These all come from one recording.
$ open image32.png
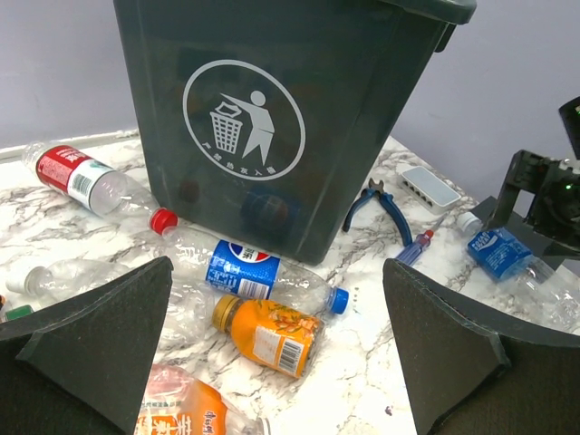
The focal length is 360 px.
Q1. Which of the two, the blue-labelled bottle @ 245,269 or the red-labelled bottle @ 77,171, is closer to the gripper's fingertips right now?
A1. blue-labelled bottle

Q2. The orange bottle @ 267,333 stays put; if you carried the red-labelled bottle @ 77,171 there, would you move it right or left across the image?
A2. right

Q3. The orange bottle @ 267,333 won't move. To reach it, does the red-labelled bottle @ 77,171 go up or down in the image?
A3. down

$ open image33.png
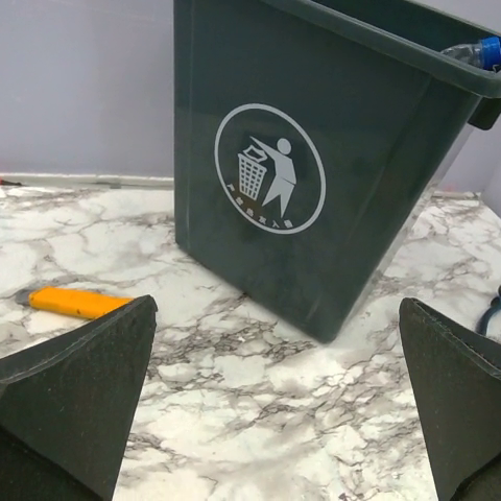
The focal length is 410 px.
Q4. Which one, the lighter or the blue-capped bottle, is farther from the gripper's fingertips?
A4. blue-capped bottle

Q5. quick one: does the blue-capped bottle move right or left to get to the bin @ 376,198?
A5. left

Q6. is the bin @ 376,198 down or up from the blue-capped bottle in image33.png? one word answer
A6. down

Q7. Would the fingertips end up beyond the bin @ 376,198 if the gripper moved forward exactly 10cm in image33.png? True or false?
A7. false

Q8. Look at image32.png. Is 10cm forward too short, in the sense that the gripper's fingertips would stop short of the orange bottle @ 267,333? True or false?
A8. false

